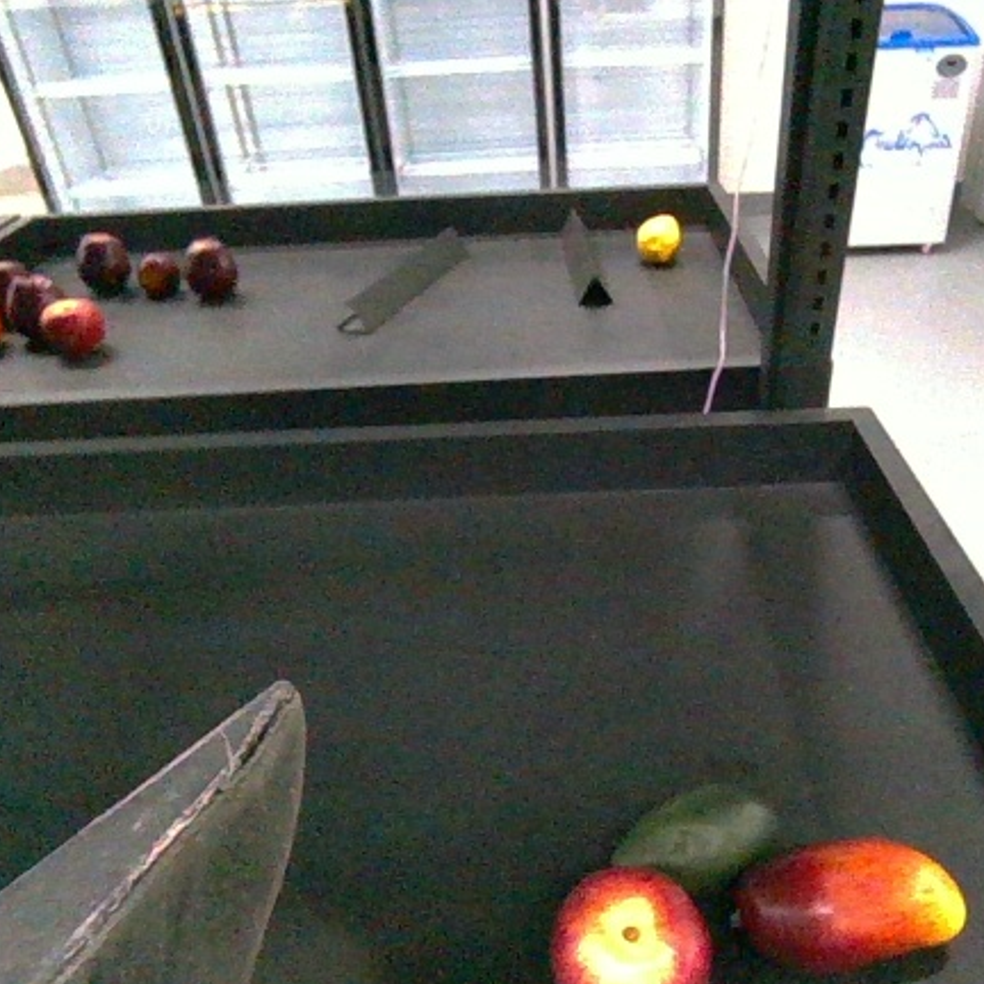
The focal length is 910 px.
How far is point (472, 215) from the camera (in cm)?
155.0
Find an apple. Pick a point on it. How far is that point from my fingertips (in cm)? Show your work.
Where the fingertips would meet: pixel (672, 722), depth ≈ 10.0 cm
Apple: pixel (629, 955), depth ≈ 43.2 cm
Ahead = object depth − fingertip depth = 43.2 − 10.0 = 33.2 cm
Right of the fingertips ≈ 0.6 cm
Down from the fingertips ≈ 18.6 cm
Total distance = √(ahead² + right² + down²) = √(33.2² + 0.6² + 18.6²) = 38.1 cm
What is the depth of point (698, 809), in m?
0.520
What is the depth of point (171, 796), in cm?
7.8
